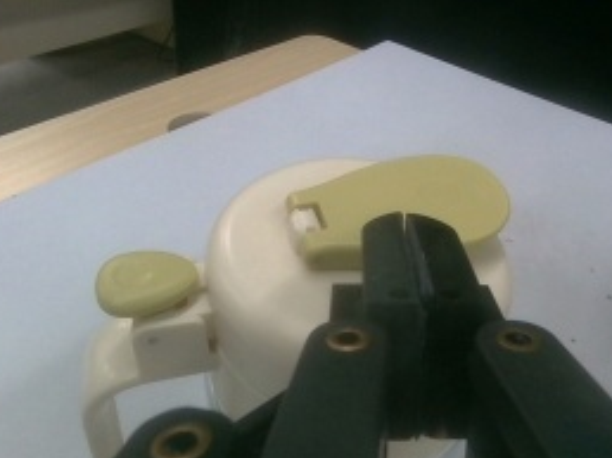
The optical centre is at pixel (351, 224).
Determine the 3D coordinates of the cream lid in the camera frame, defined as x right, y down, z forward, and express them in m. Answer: (-0.022, 0.009, 0.116)
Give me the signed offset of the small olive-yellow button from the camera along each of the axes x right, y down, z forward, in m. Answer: (-0.044, 0.013, 0.111)
